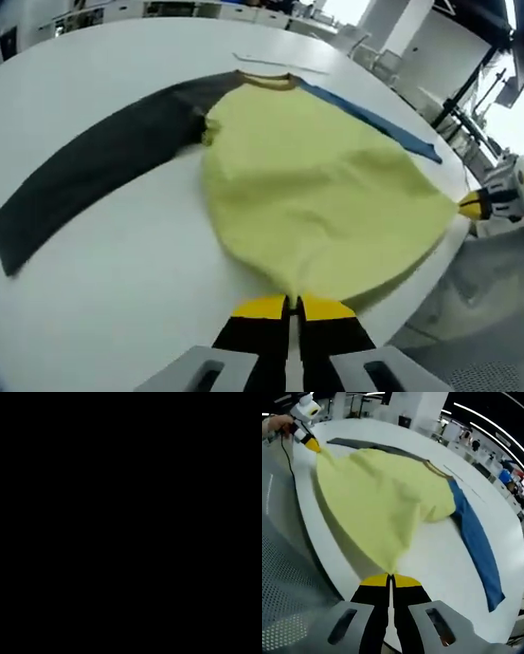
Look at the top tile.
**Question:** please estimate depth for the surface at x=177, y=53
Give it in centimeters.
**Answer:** 41.0

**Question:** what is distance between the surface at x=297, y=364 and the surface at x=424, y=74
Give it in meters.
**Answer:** 5.456

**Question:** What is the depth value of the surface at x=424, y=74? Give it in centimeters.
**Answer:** 334.5

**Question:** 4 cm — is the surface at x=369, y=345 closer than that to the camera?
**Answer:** no

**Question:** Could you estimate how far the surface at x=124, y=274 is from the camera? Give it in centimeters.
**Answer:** 13.9

